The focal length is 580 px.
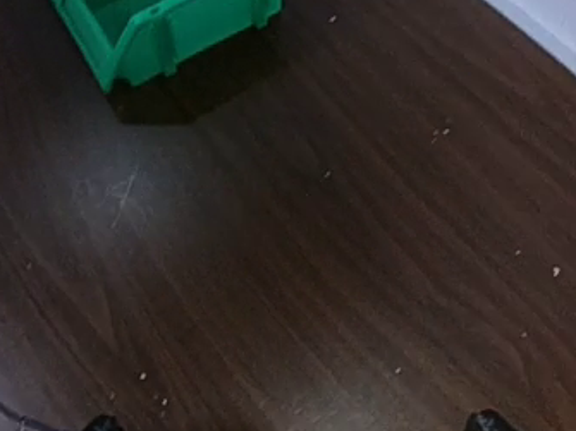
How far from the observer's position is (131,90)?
455 mm

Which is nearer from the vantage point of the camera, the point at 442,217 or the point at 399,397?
the point at 399,397

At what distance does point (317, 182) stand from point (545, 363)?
0.21 m

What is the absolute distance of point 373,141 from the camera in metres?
0.43

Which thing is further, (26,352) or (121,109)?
(121,109)

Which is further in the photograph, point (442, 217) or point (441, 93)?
point (441, 93)

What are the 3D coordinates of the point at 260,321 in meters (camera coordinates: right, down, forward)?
(-0.018, 0.070, 0.378)

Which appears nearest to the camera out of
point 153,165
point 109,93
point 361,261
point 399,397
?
point 399,397

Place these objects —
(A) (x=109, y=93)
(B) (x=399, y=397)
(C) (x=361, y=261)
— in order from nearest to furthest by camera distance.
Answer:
1. (B) (x=399, y=397)
2. (C) (x=361, y=261)
3. (A) (x=109, y=93)

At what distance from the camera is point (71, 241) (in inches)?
15.78

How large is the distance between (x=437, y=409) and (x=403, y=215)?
0.453 ft

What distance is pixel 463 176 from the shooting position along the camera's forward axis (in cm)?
42.2

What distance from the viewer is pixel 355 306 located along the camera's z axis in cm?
38.3

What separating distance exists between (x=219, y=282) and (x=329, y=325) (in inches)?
3.09

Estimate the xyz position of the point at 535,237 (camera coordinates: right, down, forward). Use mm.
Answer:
(180, 20, 401)

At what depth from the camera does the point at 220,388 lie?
1.183ft

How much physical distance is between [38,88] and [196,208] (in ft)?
0.60

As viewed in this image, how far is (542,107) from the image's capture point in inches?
17.62

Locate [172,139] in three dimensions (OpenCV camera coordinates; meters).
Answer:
(-0.088, -0.057, 0.435)

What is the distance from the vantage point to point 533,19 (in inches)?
19.94

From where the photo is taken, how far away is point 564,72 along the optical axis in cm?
46.3

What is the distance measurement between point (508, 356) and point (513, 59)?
0.26m

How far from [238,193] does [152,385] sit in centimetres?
14.8
